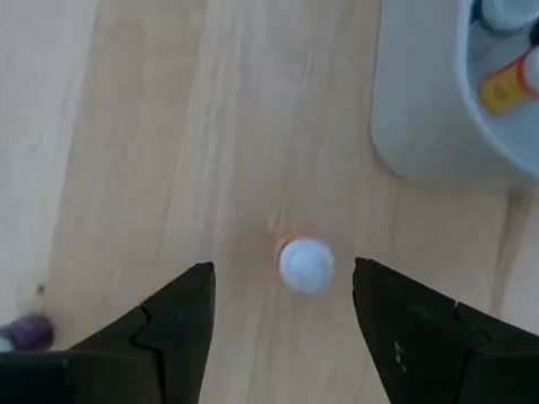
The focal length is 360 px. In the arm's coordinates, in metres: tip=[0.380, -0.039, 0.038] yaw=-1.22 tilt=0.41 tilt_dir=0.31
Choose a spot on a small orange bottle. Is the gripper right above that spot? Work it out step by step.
Small orange bottle: at (305, 264)
Spot straight below the gripper: (278, 265)
Gap right in the image ≈ 0.008 m
Gap up in the image ≈ 0.000 m
Image right, in the arm's axes = (cos(yaw), sin(yaw)) = (cos(-1.22), sin(-1.22)) = (0.344, -0.939)
Image up, in the arm's axes = (-sin(yaw), cos(yaw)) = (0.939, 0.344)
Move = gap right × image right + gap up × image up = 0.008 × (0.344, -0.939) + 0.000 × (0.939, 0.344) = (0.003, -0.008) m
Target = tip + move = (0.380, -0.039) + (0.003, -0.008) = (0.383, -0.047) m
Distance to move = √(0.003² + (-0.008)²) = 0.009 m
Lined up (within 0.02 m)? 0.009 < 0.02, so yes
